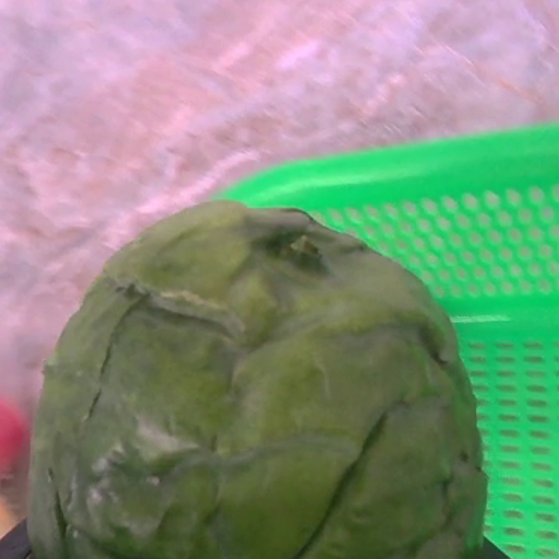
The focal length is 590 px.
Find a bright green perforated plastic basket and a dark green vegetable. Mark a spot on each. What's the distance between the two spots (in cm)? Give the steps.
Bright green perforated plastic basket: at (556, 237), depth: about 21.7 cm
Dark green vegetable: at (258, 479), depth: about 6.2 cm
Difference across the image: about 12.6 cm
Depth difference = 21.7 - 6.2 = 15.5 cm
Straight-line distance = sqrt(difference across the image^2 + depth difference^2) = sqrt(12.6^2 + 15.5^2) = 20.0 cm
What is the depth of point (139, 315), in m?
0.07
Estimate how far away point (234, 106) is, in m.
0.39
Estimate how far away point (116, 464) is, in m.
0.07
